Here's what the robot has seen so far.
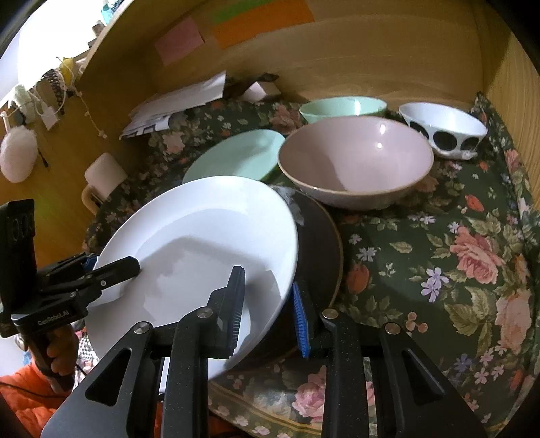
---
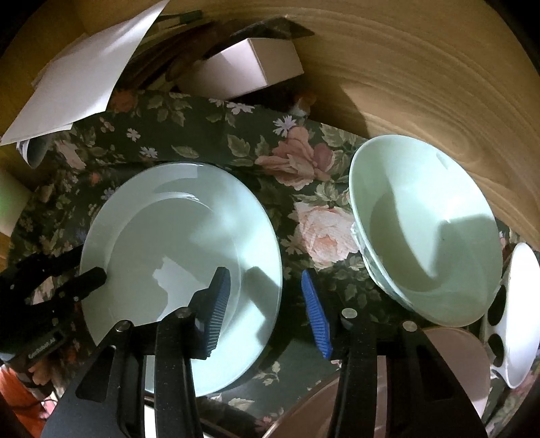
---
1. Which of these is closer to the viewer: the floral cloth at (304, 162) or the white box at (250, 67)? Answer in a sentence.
It looks like the white box is nearer.
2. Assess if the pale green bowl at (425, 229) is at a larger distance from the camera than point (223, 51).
yes
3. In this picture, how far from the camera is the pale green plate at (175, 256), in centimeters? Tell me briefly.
Around 14.7 cm.
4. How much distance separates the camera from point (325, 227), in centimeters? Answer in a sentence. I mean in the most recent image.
The depth is 14.6 cm.
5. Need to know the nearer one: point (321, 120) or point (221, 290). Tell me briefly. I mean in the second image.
Point (221, 290).
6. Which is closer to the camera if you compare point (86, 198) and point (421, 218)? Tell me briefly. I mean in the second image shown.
Going with point (421, 218).
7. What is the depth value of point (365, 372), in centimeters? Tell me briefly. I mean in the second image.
Approximately 4.6 cm.
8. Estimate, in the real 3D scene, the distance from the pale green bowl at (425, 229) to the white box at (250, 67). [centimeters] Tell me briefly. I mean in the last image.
Around 18.2 cm.
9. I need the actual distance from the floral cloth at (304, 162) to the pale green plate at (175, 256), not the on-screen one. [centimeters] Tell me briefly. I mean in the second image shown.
Somewhere around 11.7 cm.
